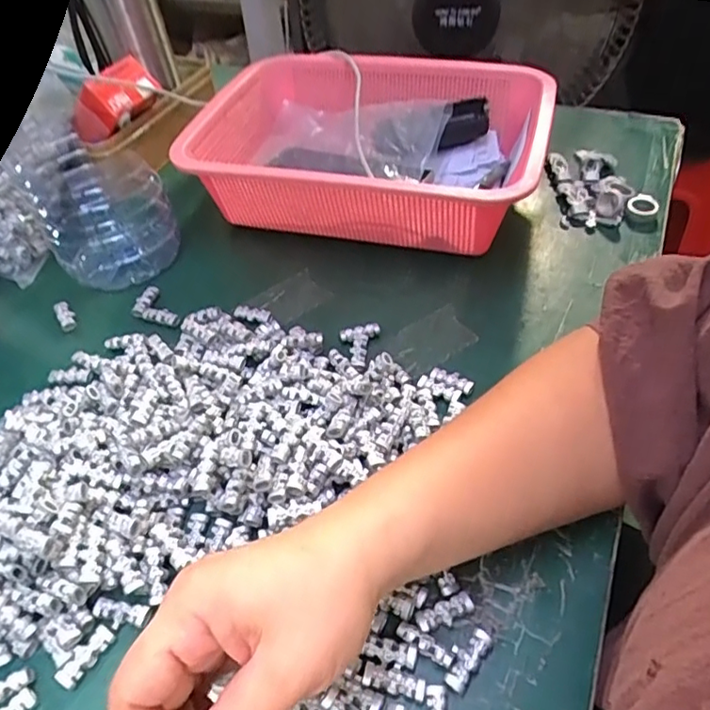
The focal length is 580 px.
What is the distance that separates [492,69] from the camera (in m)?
0.531

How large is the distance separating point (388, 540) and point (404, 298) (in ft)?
0.832

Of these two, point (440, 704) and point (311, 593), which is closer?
point (311, 593)

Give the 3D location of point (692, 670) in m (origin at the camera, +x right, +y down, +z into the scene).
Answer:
(0.107, 0.100, 0.183)

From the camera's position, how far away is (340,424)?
0.353 m

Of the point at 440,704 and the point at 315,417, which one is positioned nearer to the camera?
the point at 440,704

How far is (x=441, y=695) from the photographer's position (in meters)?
0.267

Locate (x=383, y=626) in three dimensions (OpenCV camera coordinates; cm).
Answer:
(1.5, 13.7, 29.2)

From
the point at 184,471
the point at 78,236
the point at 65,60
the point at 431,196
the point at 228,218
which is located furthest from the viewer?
the point at 65,60

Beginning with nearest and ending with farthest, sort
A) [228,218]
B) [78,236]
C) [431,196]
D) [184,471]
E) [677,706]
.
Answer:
[677,706]
[184,471]
[431,196]
[78,236]
[228,218]

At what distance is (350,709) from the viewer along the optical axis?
0.868ft

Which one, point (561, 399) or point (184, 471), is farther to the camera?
point (184, 471)

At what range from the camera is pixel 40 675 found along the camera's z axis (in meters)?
0.291

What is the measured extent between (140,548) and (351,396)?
0.151 m

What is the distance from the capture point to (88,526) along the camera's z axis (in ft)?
1.071

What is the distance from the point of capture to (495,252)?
47.5 cm

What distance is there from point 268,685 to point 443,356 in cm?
26.1

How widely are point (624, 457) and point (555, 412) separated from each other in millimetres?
37

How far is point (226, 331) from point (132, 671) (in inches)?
10.18

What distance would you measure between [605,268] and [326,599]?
1.206 ft

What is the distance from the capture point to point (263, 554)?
22.0cm

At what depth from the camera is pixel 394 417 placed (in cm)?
36.1

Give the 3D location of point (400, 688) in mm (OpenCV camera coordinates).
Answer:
(22, 157, 272)
